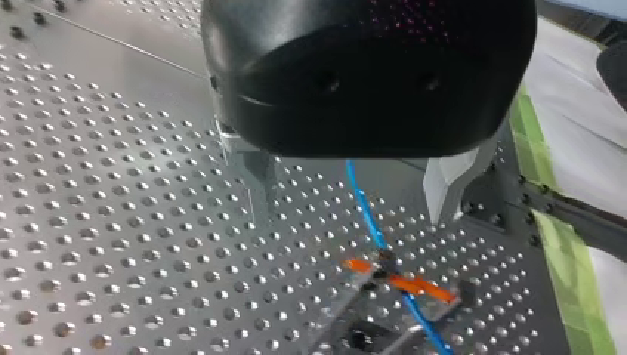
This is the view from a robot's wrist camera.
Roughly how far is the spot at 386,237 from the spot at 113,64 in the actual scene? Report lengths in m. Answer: Approx. 0.278 m.
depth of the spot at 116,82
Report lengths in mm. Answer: Approx. 379 mm.
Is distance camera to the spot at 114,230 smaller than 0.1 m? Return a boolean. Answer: False
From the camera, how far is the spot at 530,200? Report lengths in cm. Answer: Approx. 47.9 cm.
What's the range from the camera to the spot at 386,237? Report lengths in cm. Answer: Approx. 37.0 cm.
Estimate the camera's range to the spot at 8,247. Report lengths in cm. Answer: Approx. 25.6 cm.
